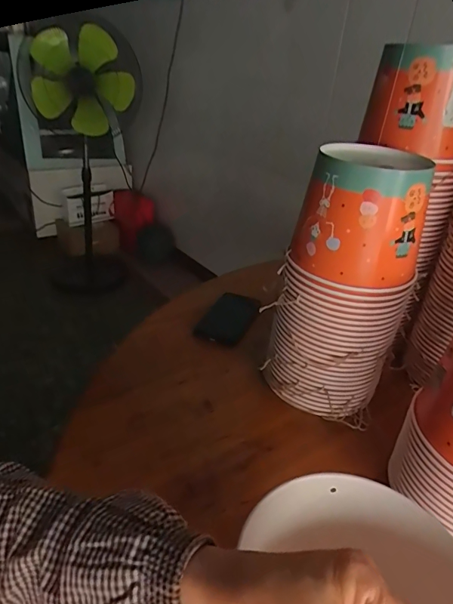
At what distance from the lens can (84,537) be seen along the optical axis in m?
0.25

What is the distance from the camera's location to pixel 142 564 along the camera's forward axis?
23.0 centimetres

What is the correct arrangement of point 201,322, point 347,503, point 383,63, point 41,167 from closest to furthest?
point 347,503
point 383,63
point 201,322
point 41,167

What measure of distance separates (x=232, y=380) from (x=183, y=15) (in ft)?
5.37

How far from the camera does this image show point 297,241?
0.53m

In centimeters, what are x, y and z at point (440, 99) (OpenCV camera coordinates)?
(27.2, -25.7, 54.4)

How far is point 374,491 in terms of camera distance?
0.33 m

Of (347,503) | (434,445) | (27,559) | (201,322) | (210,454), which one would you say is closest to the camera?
(27,559)

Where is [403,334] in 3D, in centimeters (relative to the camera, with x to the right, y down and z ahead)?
(29.0, 5.3, 70.2)

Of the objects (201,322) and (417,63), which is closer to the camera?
(417,63)

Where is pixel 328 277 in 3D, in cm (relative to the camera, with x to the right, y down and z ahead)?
(11.9, -2.9, 50.1)

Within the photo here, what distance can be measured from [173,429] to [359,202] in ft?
1.14

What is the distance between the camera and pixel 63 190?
8.503 ft

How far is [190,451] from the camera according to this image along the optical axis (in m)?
0.51

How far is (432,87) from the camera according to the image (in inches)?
20.91

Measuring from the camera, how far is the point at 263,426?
565mm

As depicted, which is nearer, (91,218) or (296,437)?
(296,437)

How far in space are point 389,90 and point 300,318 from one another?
1.049ft

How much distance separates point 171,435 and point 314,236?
0.30 meters

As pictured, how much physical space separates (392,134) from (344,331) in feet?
0.89

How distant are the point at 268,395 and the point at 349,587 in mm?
403

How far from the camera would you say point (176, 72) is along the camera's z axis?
2005 millimetres

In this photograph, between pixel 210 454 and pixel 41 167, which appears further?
pixel 41 167
